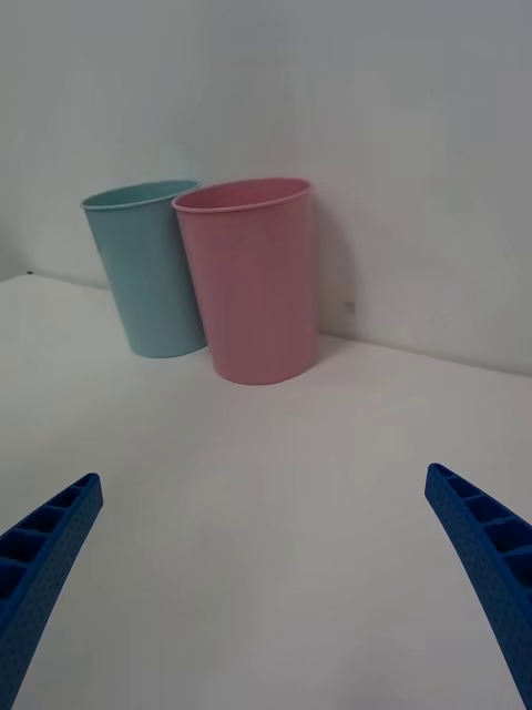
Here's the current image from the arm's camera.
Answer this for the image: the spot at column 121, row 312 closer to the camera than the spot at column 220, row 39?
no

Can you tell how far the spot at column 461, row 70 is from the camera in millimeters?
Roughly 408 millimetres.

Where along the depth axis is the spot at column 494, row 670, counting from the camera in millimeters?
It's 262 millimetres away.

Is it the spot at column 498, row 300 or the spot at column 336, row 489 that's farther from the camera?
The spot at column 498, row 300.

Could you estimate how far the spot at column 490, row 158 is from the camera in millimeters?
Maybe 430 millimetres.

